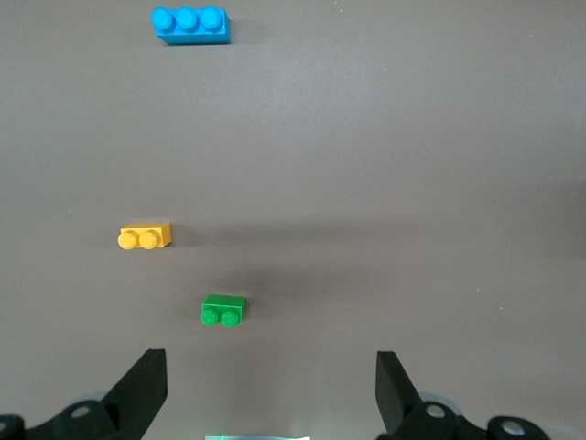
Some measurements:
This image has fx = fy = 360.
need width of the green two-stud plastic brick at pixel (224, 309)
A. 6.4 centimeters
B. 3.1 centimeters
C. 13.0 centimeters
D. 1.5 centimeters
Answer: A. 6.4 centimeters
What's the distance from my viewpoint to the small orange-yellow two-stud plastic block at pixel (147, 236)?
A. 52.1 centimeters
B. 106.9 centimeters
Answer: A. 52.1 centimeters
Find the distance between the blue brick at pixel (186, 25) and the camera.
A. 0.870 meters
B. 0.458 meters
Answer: B. 0.458 meters
